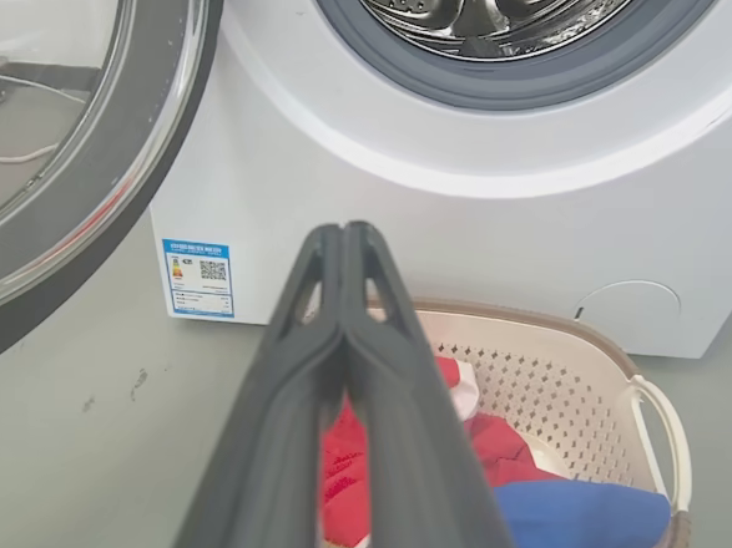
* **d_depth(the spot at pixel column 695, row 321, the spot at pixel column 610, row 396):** 116 millimeters.
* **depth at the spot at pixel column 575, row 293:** 640 millimeters.
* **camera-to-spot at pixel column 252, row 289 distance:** 662 millimeters.
